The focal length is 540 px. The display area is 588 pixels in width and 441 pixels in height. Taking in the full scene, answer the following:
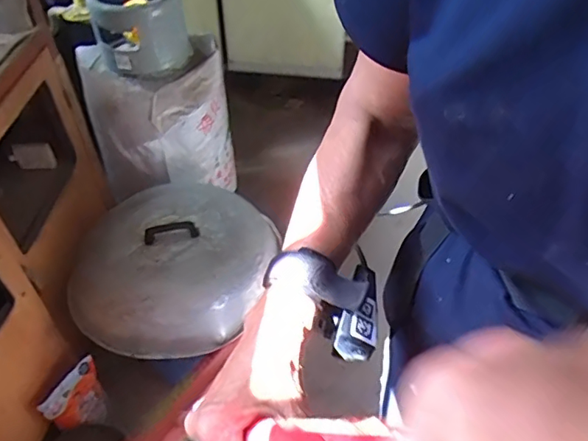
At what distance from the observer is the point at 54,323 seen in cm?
104.7

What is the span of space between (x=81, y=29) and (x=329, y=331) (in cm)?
103.4

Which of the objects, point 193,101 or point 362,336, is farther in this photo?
point 193,101

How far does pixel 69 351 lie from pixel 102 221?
0.273m

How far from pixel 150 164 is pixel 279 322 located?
88.6cm

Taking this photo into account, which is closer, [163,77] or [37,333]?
[37,333]

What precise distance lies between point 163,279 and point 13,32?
0.491 meters

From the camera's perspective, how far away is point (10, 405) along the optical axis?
948 mm

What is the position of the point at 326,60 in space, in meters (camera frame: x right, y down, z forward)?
(0.110, -0.547, 1.844)

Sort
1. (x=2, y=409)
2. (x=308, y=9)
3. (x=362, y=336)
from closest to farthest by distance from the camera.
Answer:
(x=362, y=336) → (x=2, y=409) → (x=308, y=9)

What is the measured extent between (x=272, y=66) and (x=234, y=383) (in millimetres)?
1577

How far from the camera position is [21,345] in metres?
0.942

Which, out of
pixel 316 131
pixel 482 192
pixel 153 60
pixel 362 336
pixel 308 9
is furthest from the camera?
pixel 316 131

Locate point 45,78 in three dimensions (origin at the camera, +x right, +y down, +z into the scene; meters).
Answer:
(-0.468, -0.267, 1.013)

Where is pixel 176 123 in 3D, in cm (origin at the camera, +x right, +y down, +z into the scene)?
(-25.0, -20.6, 114.6)

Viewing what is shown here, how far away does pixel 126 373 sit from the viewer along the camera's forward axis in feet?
3.955

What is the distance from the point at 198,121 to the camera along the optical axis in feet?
3.873

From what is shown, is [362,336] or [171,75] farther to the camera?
[171,75]

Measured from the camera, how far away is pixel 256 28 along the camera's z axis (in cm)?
173.8

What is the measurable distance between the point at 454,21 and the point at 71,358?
1078mm

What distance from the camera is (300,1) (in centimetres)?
169.7

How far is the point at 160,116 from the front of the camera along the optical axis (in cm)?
112.6

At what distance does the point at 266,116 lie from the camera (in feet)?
6.436
